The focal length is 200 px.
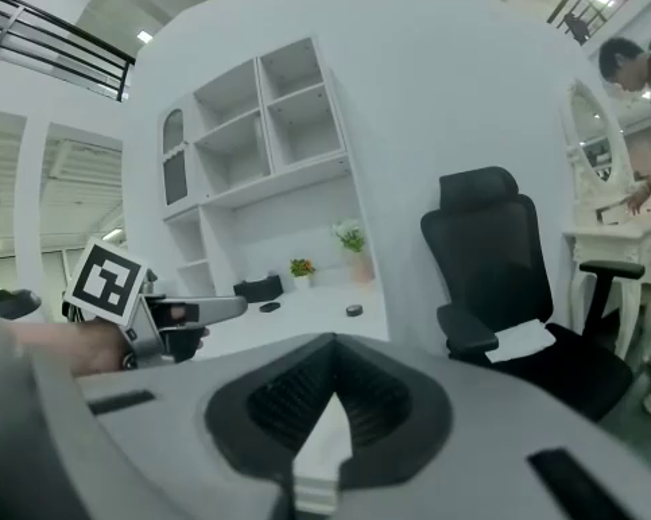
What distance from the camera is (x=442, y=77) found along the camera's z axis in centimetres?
69.1

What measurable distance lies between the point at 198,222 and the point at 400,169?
1166mm

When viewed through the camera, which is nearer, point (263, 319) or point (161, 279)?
point (263, 319)

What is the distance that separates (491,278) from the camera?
66.1 cm

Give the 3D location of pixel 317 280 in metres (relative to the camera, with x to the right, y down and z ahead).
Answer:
(-0.040, 0.102, 0.991)

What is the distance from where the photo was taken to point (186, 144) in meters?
0.798

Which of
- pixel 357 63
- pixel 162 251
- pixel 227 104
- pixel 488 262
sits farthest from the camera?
pixel 162 251

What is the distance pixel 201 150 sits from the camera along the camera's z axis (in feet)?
2.780

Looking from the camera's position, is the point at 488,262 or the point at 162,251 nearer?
the point at 488,262

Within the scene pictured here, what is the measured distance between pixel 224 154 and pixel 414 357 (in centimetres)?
126.9

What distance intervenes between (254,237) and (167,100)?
4.434 feet

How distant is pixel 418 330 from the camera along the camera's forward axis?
944mm

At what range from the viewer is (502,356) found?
1.824ft

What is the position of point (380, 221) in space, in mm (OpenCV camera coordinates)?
(254, -175, 902)

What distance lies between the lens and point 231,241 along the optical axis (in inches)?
40.10

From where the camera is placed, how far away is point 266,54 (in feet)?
2.125

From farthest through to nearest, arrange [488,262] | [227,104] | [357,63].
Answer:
[227,104] → [357,63] → [488,262]

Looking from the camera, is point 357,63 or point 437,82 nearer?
point 437,82

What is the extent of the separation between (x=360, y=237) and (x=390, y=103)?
68.9cm

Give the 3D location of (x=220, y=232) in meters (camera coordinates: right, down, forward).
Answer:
(-0.522, -0.128, 0.948)

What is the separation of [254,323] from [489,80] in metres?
1.590

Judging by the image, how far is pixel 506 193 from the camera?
2.097 feet

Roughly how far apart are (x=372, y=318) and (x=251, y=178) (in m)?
0.918
